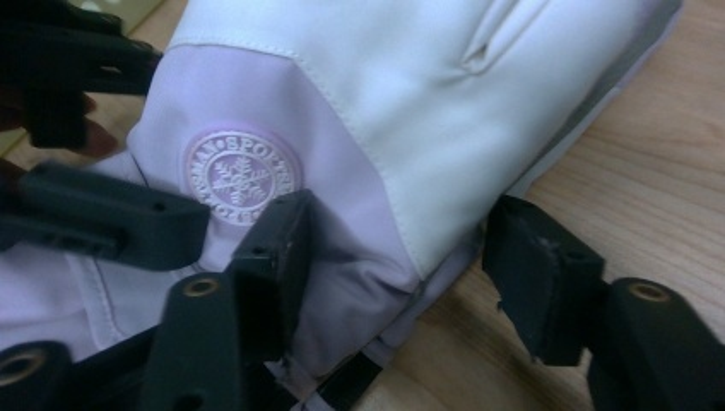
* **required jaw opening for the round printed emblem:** 21 mm
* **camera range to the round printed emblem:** 91 mm
